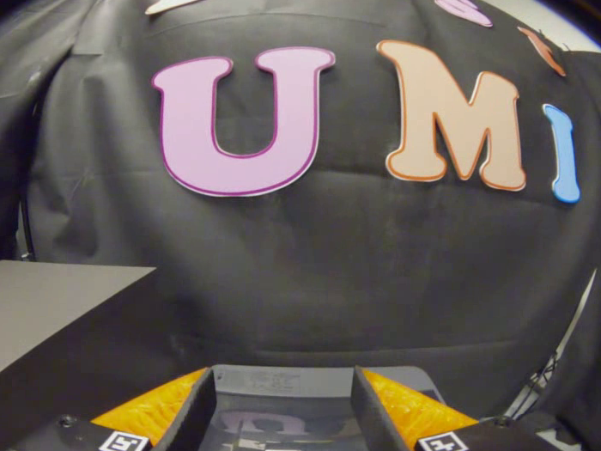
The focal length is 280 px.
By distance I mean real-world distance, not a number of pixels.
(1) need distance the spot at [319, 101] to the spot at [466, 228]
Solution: 191 mm
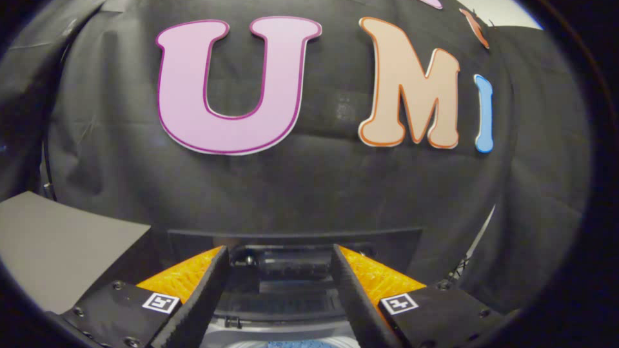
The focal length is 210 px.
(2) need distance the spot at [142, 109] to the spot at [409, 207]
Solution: 620 mm
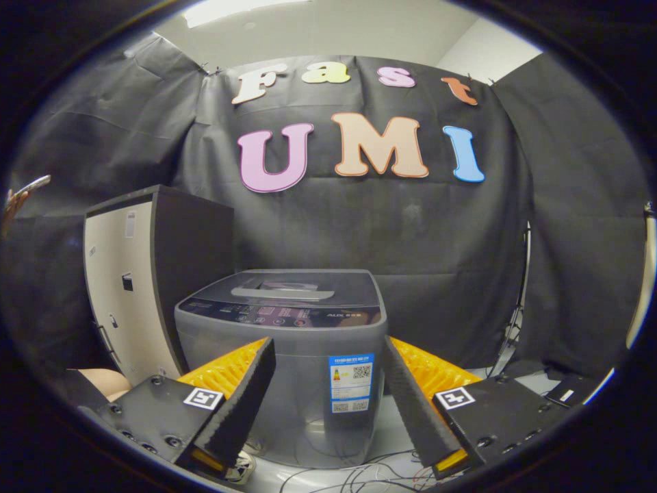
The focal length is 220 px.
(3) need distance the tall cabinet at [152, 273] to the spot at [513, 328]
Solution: 1436 mm
